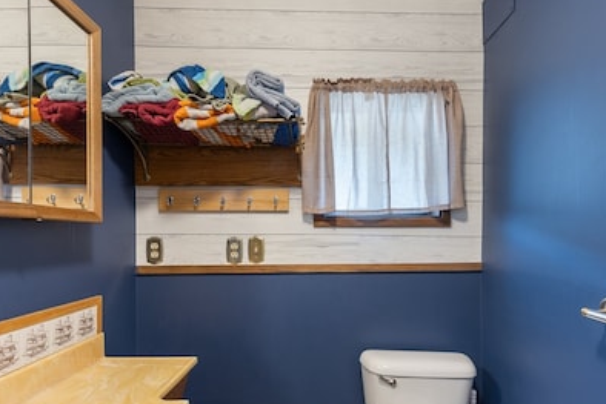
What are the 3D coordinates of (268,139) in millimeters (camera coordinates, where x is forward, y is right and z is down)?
(1723, -141, -267)

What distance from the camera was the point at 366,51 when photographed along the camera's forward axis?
6.26ft

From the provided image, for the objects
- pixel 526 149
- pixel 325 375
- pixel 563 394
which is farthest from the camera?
pixel 325 375

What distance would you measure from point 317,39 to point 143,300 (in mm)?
1515

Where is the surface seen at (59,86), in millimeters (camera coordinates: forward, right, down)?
(1320, -772, -359)

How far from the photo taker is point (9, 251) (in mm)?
1142

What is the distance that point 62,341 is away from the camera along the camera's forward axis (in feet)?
4.26

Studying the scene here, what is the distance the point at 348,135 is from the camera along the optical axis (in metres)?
1.84

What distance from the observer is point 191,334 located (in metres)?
1.82

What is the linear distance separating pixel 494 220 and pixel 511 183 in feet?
0.73

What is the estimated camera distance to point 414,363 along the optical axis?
151 centimetres

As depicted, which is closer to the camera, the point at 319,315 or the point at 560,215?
the point at 560,215

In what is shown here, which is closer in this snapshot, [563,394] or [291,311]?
[563,394]

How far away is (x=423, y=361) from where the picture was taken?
1520 millimetres

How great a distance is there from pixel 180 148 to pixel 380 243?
1061 mm

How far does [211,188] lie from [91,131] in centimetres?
56

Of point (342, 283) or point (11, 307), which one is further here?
point (342, 283)

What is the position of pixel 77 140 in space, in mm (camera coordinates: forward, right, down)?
(1395, -767, -201)

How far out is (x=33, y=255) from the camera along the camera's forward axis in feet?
4.03

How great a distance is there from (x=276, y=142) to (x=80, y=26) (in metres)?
0.80

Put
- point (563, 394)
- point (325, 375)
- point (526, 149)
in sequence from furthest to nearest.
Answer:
point (325, 375) > point (526, 149) > point (563, 394)

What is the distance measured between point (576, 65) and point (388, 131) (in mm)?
800

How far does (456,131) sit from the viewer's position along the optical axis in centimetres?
180
